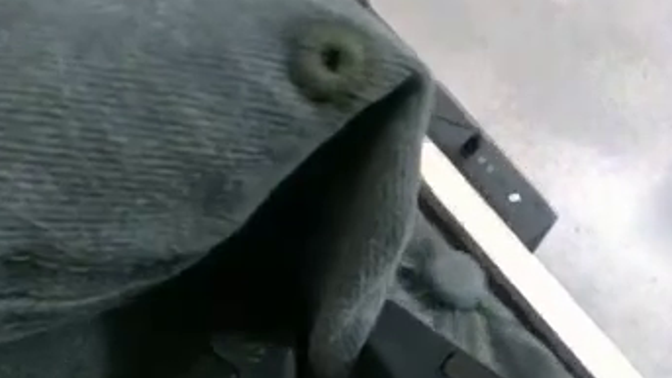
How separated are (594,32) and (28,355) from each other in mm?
1496

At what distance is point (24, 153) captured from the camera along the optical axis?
0.068 meters

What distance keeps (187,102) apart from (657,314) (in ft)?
4.404

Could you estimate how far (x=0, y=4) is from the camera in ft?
0.238

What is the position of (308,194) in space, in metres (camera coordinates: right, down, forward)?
(-0.004, 0.001, 0.088)

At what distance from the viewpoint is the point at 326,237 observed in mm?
84

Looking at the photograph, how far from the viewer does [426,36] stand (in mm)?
1362

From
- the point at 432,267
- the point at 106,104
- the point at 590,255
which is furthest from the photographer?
the point at 590,255

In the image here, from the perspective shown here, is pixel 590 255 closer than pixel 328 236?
No

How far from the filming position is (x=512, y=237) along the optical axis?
13.83 inches

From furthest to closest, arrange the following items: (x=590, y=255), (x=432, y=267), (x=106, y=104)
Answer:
(x=590, y=255) > (x=432, y=267) > (x=106, y=104)

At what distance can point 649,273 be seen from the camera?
4.159ft

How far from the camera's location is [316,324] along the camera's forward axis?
8.0 centimetres

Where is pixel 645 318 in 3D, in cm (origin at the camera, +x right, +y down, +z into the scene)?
(56.1, 23.7, 124.2)

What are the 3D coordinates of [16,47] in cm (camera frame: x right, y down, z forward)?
(-3.8, -1.7, 7.1)

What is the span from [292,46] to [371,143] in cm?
1.6

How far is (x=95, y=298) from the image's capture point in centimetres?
7.3

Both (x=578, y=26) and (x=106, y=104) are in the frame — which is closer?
(x=106, y=104)

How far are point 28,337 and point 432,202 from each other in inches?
11.28

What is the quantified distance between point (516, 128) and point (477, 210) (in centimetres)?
102.2

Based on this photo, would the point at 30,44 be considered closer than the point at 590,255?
Yes

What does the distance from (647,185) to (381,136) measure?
137.7cm

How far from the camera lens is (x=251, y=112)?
7.3 cm
